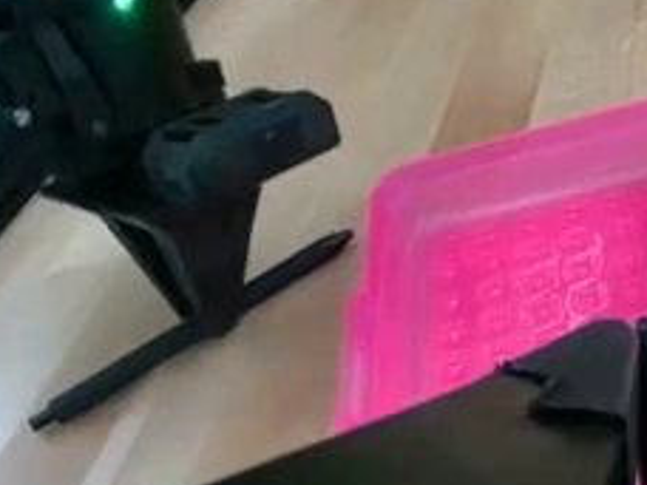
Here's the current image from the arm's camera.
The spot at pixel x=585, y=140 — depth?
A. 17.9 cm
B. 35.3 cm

B

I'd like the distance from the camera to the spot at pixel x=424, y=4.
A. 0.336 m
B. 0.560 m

B

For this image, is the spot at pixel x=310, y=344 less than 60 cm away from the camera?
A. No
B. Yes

B

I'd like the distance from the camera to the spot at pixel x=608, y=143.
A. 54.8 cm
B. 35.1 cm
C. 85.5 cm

B

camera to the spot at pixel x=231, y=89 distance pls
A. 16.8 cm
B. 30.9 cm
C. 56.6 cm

C

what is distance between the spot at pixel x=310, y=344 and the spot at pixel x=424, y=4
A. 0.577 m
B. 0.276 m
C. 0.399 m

B

